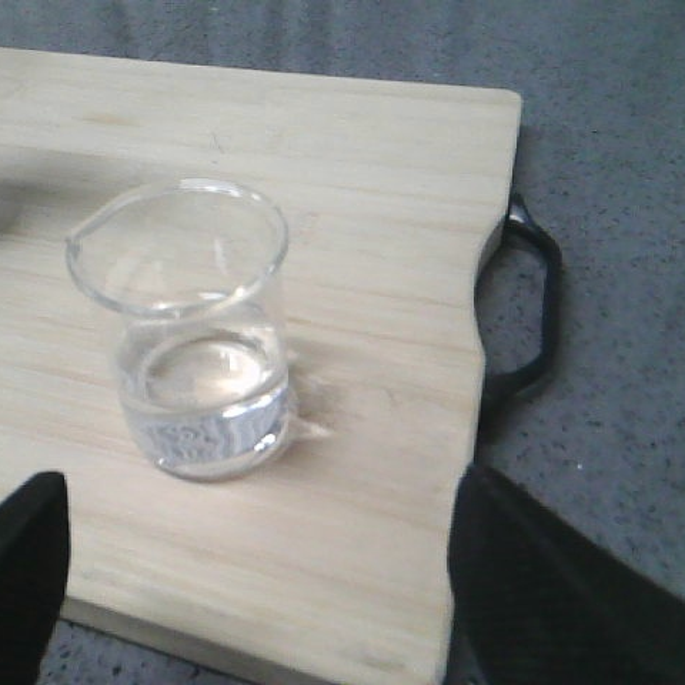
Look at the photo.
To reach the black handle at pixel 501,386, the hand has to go right.
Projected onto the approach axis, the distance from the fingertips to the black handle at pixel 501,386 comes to 0.084 m.
